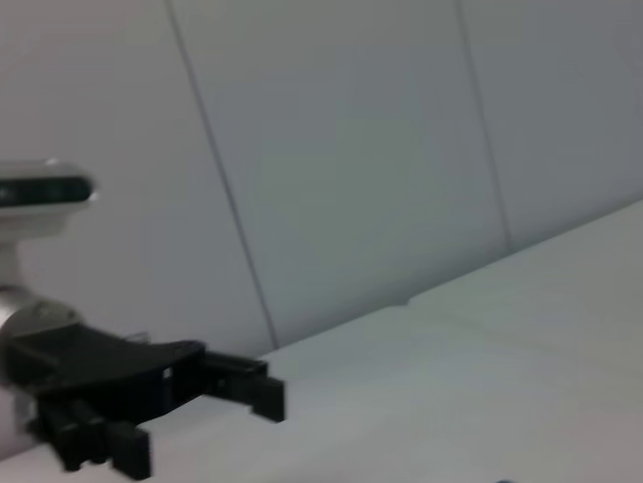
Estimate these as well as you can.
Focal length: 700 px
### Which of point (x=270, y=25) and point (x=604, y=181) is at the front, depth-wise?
point (x=270, y=25)

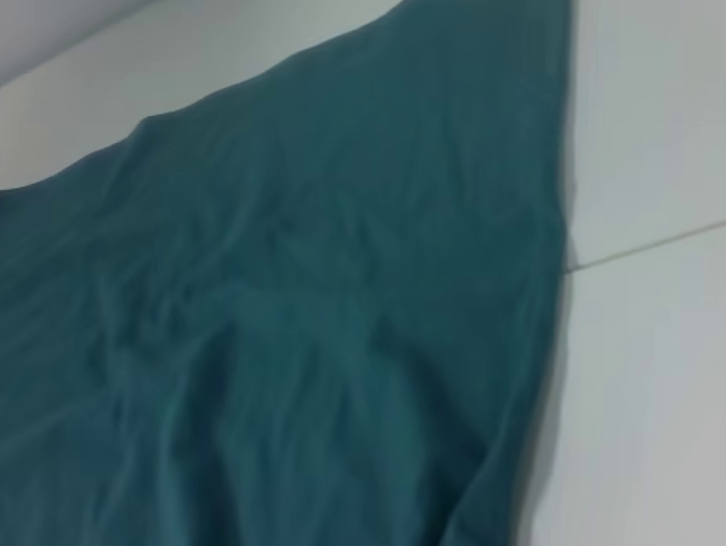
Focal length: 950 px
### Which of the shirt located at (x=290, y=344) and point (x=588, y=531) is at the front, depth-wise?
point (x=588, y=531)

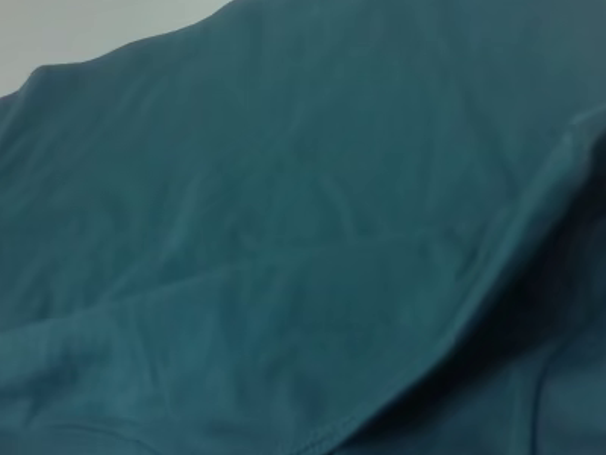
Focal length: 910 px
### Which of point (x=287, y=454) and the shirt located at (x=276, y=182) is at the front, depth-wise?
point (x=287, y=454)

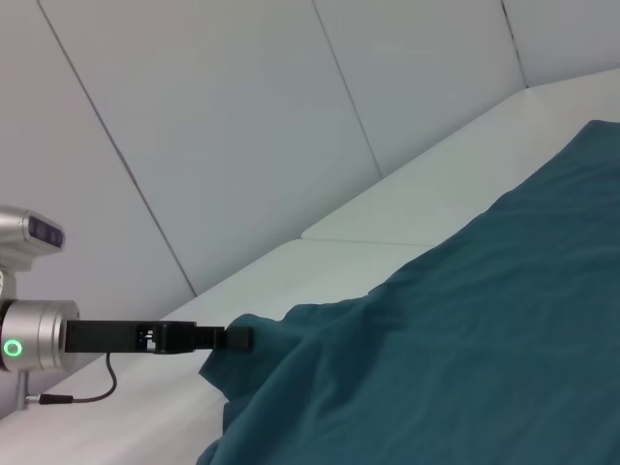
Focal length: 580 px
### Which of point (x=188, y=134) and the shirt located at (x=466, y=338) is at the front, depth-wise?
shirt located at (x=466, y=338)

